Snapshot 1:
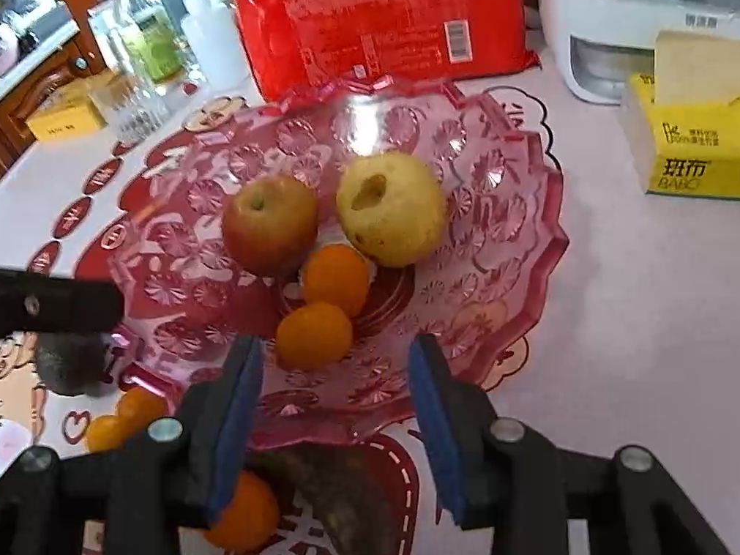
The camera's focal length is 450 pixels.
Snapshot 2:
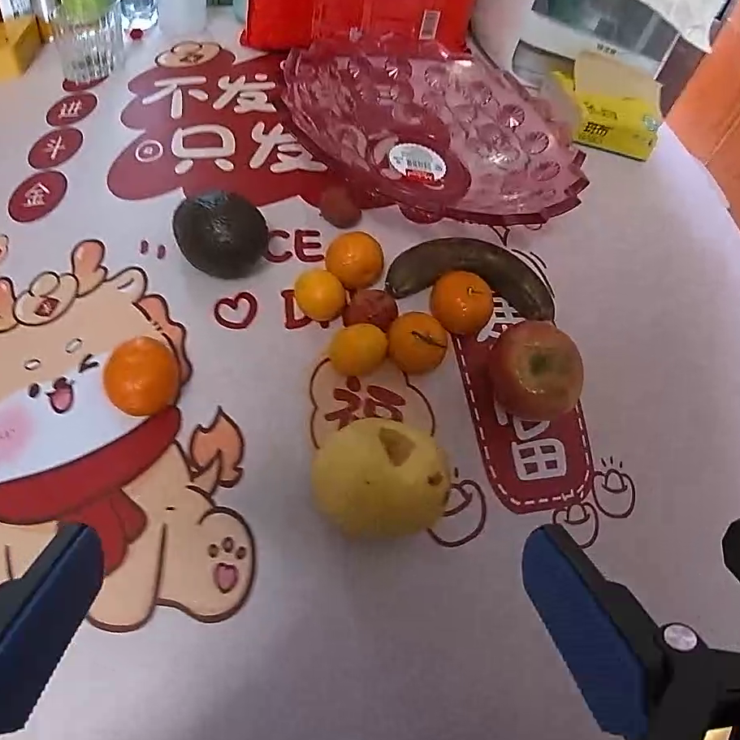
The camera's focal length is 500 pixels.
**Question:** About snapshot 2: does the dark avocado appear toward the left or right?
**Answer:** Left.

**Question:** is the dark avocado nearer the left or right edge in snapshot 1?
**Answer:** Left.

